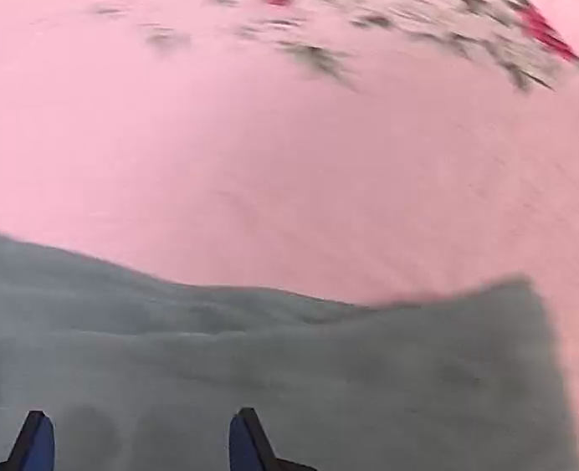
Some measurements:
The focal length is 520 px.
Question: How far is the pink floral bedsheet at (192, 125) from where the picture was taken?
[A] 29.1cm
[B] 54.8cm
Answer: A

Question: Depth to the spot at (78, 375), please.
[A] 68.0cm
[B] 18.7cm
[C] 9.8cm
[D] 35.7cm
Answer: B

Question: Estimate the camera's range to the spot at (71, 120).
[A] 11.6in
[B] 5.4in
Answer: A

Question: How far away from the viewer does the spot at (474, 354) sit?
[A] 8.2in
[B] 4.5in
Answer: A

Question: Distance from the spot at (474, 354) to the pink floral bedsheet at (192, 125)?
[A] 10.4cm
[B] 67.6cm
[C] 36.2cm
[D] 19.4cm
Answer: D

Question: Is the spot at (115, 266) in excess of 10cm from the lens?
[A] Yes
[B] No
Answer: A

